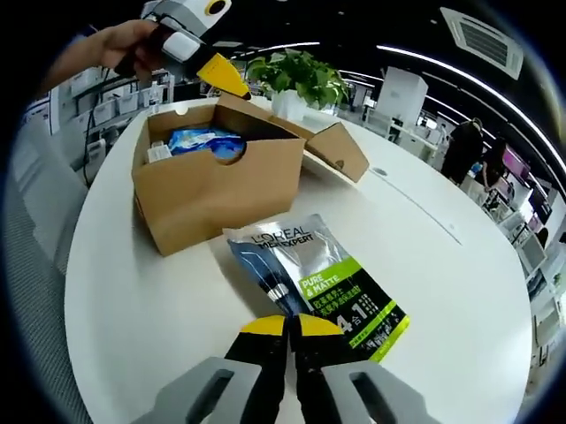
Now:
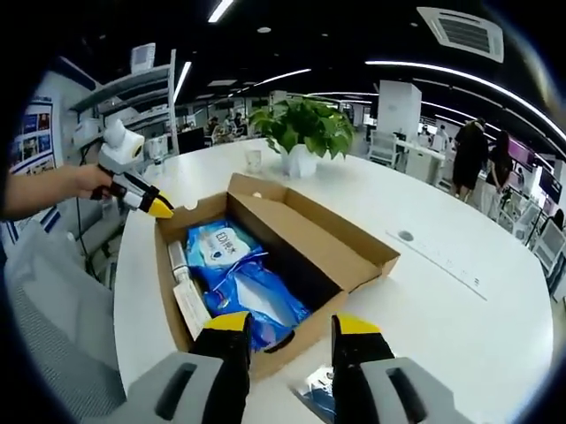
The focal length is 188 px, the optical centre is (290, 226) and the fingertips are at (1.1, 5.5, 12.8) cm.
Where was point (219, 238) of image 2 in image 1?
[200, 138]
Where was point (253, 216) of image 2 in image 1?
[236, 114]
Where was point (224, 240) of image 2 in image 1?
[204, 138]
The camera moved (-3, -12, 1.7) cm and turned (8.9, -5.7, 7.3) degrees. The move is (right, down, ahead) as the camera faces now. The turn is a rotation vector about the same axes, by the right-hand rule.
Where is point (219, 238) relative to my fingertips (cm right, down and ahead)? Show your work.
Same point in image 1: (200, 138)
Lens distortion: too large to triangulate
Depth by eye: about 31.5 cm
Right of the camera: about -12.6 cm
Down from the camera: about 2.1 cm
From the fingertips = (right, down, depth) - fingertips = (-12.6, 2.1, 31.5) - (1.1, 5.5, 12.8) = (-13.7, -3.4, 18.7) cm
Between the fingers? no
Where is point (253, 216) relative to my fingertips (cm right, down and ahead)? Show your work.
Same point in image 1: (236, 114)
Lens distortion: too large to triangulate
Depth by eye: about 27.9 cm
Right of the camera = (x - centre x) * depth / focal length = (253 - 290) * 27.9 / 188 = -5.5 cm
Down from the camera = (y - centre y) * depth / focal length = (216 - 226) * 27.9 / 188 = -1.5 cm
From the fingertips = (right, down, depth) - fingertips = (-5.5, -1.5, 27.9) - (1.1, 5.5, 12.8) = (-6.6, -7.0, 15.1) cm
Between the fingers? no
